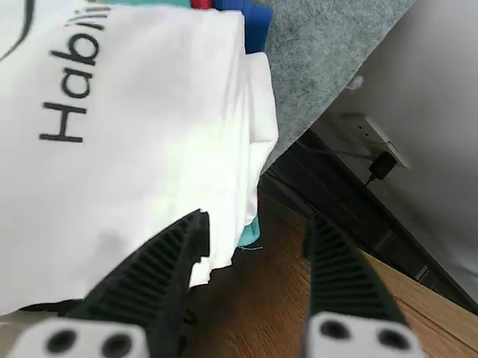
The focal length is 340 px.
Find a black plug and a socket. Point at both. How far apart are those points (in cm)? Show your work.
Black plug: at (382, 165), depth ≈ 85.0 cm
Socket: at (370, 133), depth ≈ 83.3 cm
Gap in the image plane ≈ 8.4 cm
Depth gap = 85.0 - 83.3 = 1.7 cm
Distance = √(gap in the image plane² + depth gap²) = √(8.4² + 1.7²) = 8.6 cm
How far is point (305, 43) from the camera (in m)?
0.25
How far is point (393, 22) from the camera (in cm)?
26.8
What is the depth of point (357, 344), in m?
0.07
